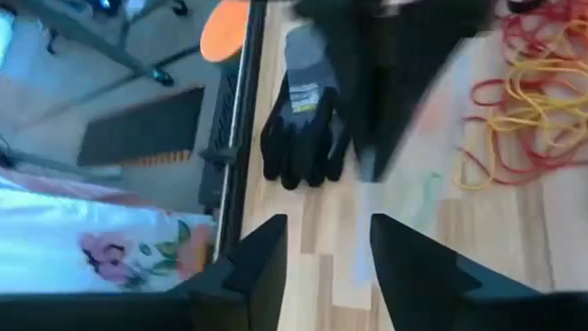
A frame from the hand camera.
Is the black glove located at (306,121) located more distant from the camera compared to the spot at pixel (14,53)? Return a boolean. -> False
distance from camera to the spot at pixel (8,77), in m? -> Its depth is about 4.326 m.
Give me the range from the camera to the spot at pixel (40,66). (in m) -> Close to 3.872 m.
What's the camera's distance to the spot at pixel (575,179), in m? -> The depth is 0.254 m.
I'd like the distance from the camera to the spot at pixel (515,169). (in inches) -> 11.0 in.
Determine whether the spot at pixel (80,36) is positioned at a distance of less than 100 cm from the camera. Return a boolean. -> False
